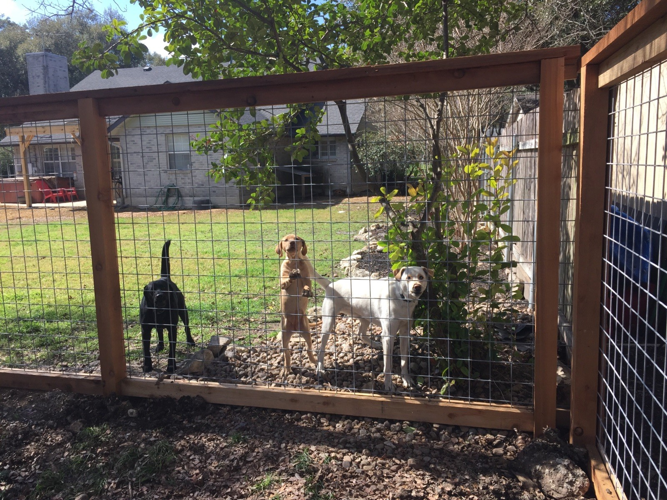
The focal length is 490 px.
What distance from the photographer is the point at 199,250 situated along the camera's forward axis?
10188 mm

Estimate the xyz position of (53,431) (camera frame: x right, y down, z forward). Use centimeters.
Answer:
(-193, 125, 341)

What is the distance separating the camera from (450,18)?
4.82 meters

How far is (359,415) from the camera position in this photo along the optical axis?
3467 millimetres

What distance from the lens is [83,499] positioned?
2695mm

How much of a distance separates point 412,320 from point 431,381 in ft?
1.84

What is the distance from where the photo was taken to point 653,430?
192 cm

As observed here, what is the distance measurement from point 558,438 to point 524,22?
11.0 m

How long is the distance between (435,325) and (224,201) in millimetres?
16340

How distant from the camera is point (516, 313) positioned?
380 cm

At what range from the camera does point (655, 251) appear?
3.56 meters

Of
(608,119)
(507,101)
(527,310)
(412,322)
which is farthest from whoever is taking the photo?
(507,101)

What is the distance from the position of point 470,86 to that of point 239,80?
1.48 m

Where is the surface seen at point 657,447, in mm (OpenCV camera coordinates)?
(1825, 1113, 2785)

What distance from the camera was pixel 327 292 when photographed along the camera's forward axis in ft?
13.3

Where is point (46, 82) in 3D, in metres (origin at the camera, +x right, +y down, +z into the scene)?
(-15.80, -9.23, 27.16)

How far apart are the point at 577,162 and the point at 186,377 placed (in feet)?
10.6

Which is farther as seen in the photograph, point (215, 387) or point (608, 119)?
point (215, 387)

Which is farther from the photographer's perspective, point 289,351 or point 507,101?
point 507,101

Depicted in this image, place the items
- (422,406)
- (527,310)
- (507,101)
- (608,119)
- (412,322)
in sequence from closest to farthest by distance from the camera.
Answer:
(608,119) < (422,406) < (412,322) < (527,310) < (507,101)

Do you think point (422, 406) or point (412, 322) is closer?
point (422, 406)

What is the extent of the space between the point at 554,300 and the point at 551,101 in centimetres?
114

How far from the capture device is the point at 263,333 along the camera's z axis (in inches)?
214
